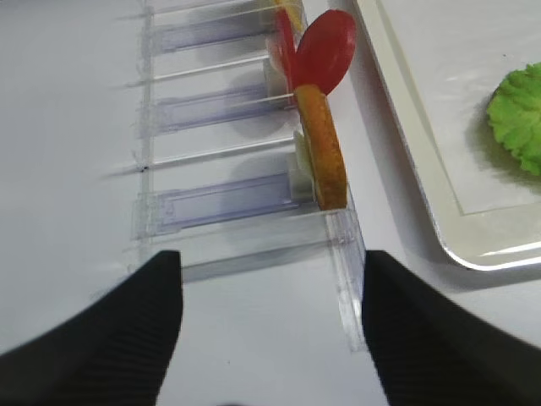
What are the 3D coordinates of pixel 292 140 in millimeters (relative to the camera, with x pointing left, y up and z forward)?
(-19, 41, 391)

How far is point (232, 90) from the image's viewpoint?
43.0cm

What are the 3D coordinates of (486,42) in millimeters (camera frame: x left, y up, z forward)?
(-215, 141, 418)

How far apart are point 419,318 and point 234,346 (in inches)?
9.96

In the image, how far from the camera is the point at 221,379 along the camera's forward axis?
0.299 metres

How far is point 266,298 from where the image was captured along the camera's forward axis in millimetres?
323

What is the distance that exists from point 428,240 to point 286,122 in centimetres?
16.9

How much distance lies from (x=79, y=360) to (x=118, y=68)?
44.9cm

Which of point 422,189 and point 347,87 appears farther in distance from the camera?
point 347,87

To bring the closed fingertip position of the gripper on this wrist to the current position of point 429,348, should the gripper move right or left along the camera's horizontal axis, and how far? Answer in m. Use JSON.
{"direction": "right", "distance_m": 0.028}

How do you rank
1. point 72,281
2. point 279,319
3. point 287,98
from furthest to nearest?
point 287,98
point 72,281
point 279,319

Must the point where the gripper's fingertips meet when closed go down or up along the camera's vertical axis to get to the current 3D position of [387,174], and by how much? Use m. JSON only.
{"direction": "up", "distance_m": 0.036}

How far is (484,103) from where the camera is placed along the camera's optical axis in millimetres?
383

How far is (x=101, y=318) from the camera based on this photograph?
0.262 ft

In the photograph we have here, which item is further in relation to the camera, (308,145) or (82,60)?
(82,60)

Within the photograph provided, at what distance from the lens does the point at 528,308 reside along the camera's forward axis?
0.300m

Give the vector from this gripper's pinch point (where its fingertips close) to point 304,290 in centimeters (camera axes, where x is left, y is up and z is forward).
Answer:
(-2.5, -5.5, 20.2)

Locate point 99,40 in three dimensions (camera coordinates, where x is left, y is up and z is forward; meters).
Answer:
(0.202, 0.168, 0.489)

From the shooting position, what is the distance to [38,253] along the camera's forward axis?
14.29 inches

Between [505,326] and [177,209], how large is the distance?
271 mm

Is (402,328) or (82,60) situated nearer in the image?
(402,328)

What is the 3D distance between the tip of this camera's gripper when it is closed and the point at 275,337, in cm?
20.6

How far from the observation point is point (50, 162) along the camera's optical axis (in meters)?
0.409

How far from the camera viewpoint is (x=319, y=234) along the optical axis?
343 millimetres

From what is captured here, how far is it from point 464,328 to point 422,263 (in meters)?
0.262

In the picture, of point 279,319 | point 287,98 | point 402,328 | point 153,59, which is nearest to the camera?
point 402,328

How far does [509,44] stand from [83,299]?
458 mm
